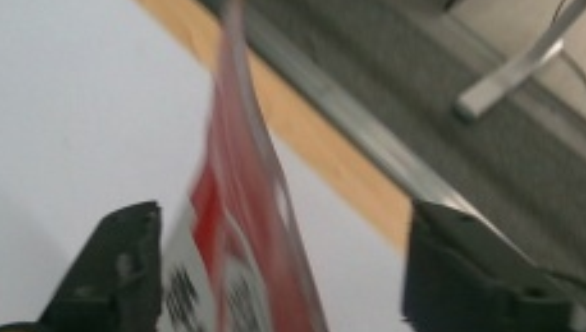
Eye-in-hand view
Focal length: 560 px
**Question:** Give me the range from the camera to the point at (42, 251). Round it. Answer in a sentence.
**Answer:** The point at (42, 251) sits about 1 foot away.

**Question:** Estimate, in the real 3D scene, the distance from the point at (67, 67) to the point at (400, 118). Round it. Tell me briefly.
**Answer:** 4 feet or so.

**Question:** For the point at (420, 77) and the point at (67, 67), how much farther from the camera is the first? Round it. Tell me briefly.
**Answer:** Just about 4 feet.

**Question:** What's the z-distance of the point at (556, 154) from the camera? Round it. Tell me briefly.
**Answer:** Close to 5 feet.

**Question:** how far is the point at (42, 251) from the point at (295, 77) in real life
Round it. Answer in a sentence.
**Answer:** The distance is about 4 feet.

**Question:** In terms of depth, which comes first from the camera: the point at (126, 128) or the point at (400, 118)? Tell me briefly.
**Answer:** Going with the point at (126, 128).

